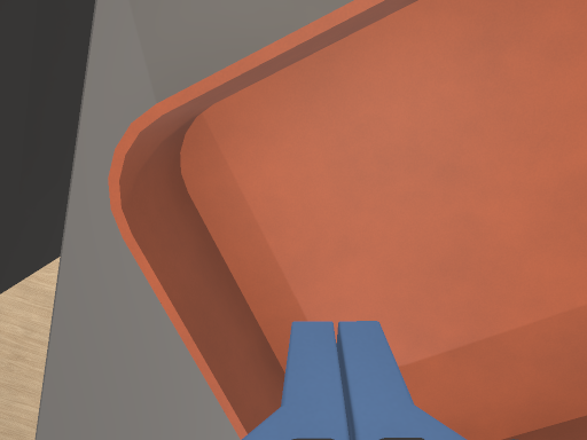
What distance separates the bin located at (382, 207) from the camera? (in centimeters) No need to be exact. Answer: Depth: 23 centimeters.
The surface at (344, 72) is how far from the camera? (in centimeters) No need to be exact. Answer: It's about 22 centimeters away.
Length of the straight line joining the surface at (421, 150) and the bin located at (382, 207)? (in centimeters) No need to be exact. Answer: About 3 centimeters, straight-line.
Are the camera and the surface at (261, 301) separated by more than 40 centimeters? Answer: No
